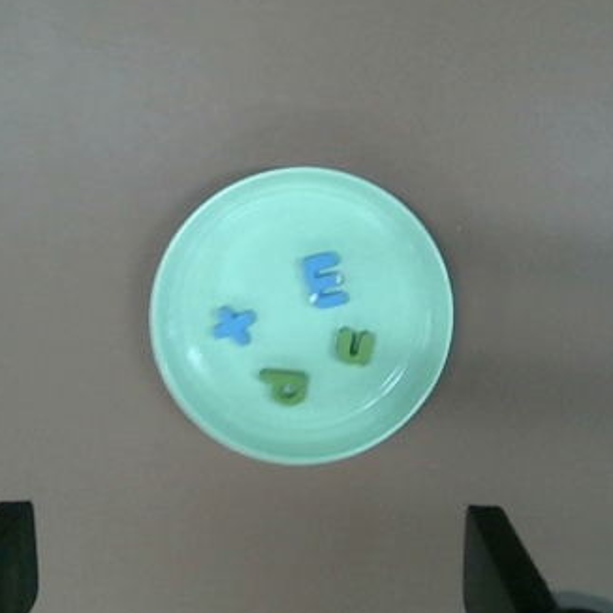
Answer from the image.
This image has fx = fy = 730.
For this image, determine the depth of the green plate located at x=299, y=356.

About 51.1 centimetres

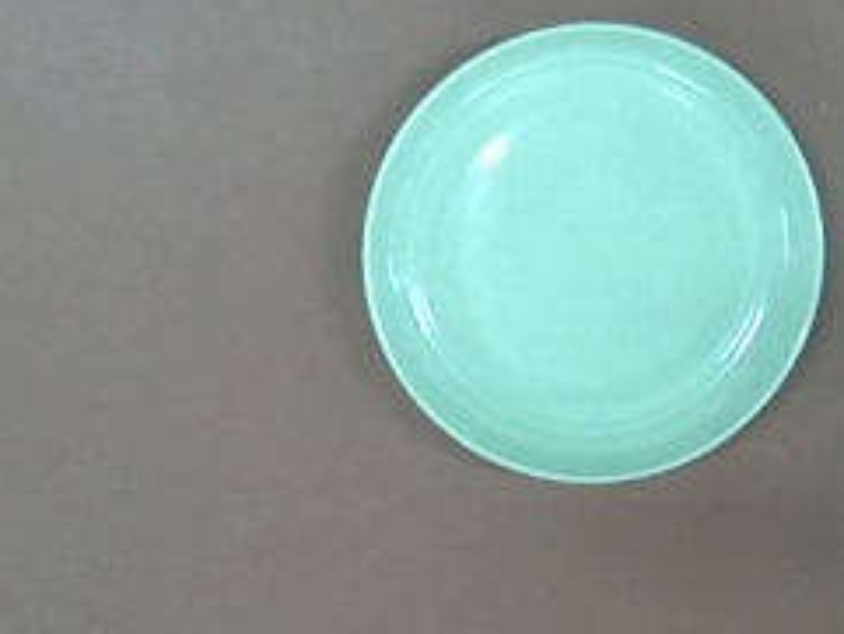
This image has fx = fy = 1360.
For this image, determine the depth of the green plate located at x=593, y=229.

About 61.1 centimetres

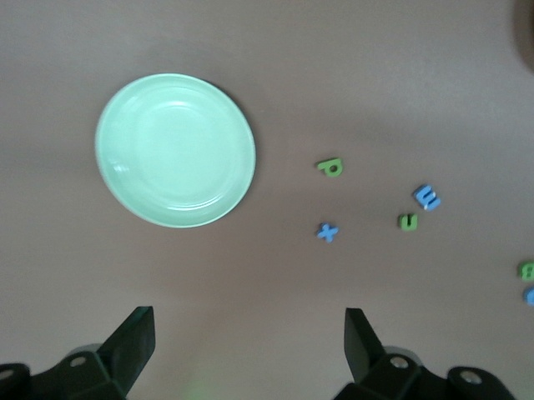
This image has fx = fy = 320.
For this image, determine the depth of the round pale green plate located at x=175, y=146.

About 43.1 centimetres

